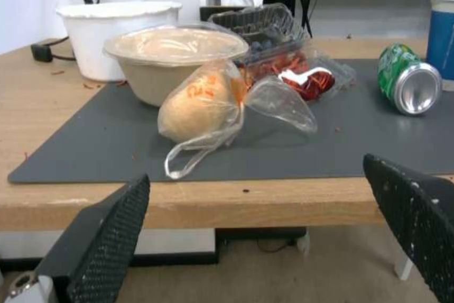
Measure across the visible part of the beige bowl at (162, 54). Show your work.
Physical span ≈ 15.4 cm
Endpoints: (126, 77), (213, 24)
Span in pixels = √((213 − 126)² + (77 − 24)²) = 102 px
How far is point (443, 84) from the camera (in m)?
0.437
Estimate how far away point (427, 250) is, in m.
0.080
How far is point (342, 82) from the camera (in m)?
0.441
